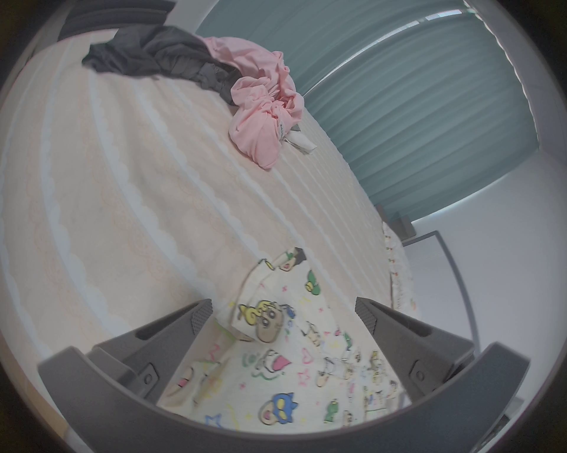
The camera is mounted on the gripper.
### Depth of the surface at x=180, y=172 from the viewer?
A: 12.4 inches B: 2.9 inches C: 6.0 inches
C: 6.0 inches

### Please identify which of the surface at x=249, y=364 and the surface at x=164, y=178 is nearest the camera.
A: the surface at x=249, y=364 B: the surface at x=164, y=178
A: the surface at x=249, y=364

### Depth comparison between the surface at x=339, y=128 and the surface at x=306, y=181: which is farther?
A: the surface at x=339, y=128 B: the surface at x=306, y=181
A: the surface at x=339, y=128

### Which is farther out, the surface at x=241, y=207 or the surface at x=349, y=99?
A: the surface at x=241, y=207 B: the surface at x=349, y=99
B: the surface at x=349, y=99

